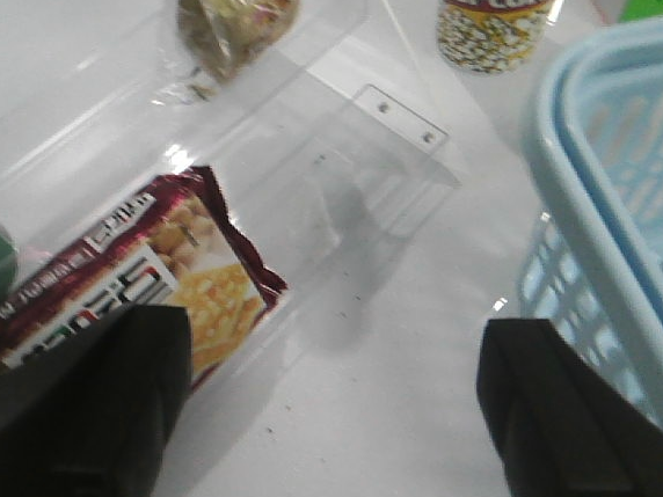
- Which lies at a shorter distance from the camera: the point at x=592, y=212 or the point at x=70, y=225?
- The point at x=592, y=212
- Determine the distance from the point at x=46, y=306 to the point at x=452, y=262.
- 262 millimetres
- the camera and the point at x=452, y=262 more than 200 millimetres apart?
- Yep
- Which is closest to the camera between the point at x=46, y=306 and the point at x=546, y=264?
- The point at x=46, y=306
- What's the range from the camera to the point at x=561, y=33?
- 510 millimetres
